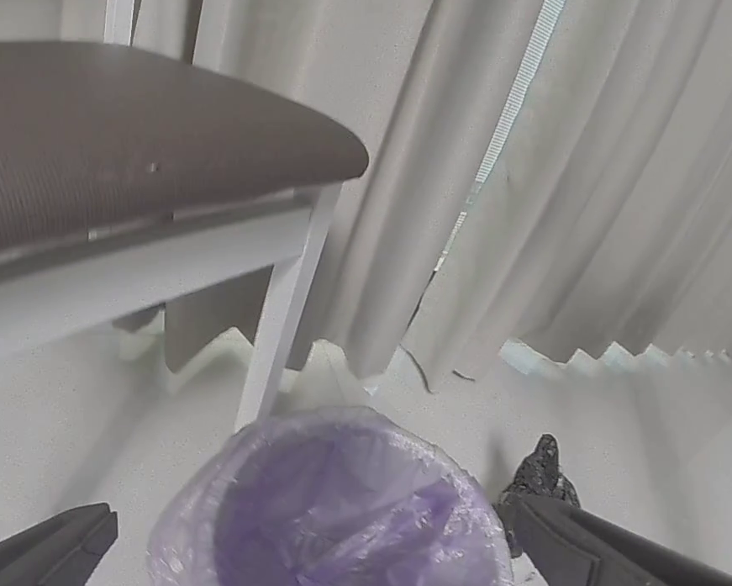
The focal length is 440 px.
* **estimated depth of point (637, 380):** 115 cm
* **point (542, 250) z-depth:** 69 cm
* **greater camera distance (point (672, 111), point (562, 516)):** point (672, 111)
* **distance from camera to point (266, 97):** 30 cm
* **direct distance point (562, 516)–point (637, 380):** 131 cm
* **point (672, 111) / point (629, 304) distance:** 46 cm
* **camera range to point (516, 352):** 105 cm
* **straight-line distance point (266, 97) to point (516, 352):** 91 cm
